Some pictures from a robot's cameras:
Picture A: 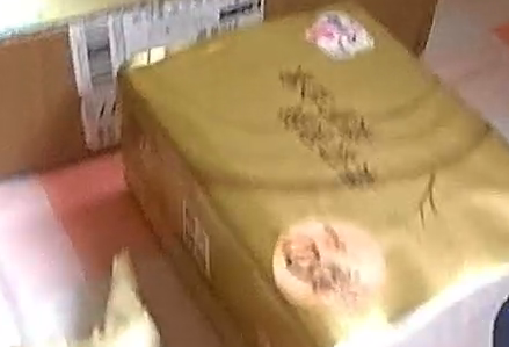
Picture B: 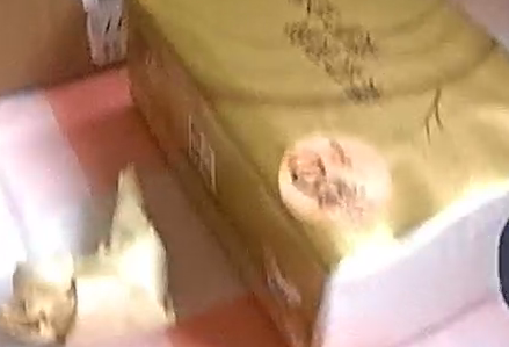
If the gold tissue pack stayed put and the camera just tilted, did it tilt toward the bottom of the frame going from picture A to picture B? yes
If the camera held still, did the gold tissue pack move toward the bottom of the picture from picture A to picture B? no
